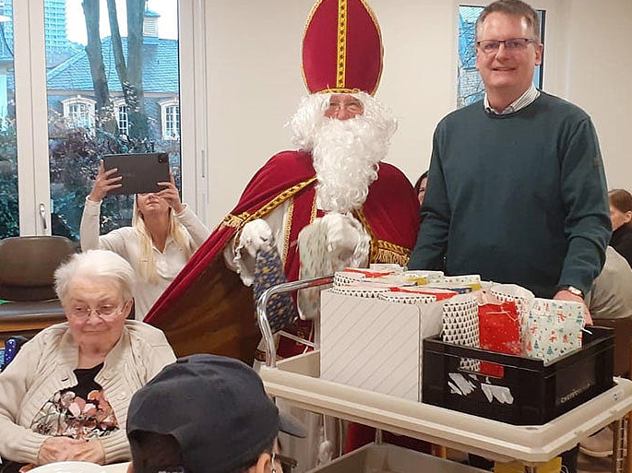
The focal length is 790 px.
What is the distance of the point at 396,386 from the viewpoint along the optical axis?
1.68m

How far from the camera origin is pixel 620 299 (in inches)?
124

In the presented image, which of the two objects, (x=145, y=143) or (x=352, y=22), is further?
(x=145, y=143)

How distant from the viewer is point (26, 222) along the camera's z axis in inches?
186

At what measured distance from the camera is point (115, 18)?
4826mm

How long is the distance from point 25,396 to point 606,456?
2.61m

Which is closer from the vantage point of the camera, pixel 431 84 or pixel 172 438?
pixel 172 438

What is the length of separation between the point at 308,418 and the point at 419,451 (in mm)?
362

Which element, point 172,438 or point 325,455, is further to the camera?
point 325,455

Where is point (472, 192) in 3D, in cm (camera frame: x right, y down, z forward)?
(46, -13, 229)

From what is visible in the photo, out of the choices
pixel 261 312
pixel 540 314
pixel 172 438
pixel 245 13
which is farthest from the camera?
pixel 245 13

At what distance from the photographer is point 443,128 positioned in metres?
2.41

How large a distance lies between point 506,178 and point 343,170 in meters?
0.51

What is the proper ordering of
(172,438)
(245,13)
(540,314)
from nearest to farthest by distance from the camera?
(172,438)
(540,314)
(245,13)

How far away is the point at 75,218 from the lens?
488cm

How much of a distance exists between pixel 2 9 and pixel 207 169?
150cm

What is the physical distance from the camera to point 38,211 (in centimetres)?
473

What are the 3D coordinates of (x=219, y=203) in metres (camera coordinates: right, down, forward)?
(-0.60, -0.21, 4.89)

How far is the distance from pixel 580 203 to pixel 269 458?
1.39 meters

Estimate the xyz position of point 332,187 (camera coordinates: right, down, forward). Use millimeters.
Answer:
(51, -152, 2450)

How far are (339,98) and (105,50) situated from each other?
8.86ft

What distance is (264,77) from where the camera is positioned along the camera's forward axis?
4867 millimetres

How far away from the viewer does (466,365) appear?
1.57 meters
